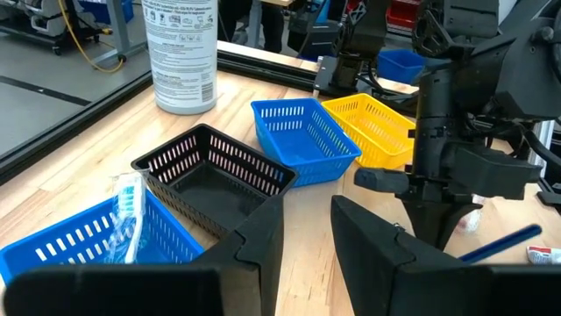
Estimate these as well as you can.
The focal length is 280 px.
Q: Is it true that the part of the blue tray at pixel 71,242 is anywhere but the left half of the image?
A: No.
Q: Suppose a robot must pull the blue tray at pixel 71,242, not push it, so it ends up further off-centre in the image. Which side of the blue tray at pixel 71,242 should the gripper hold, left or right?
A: Left.
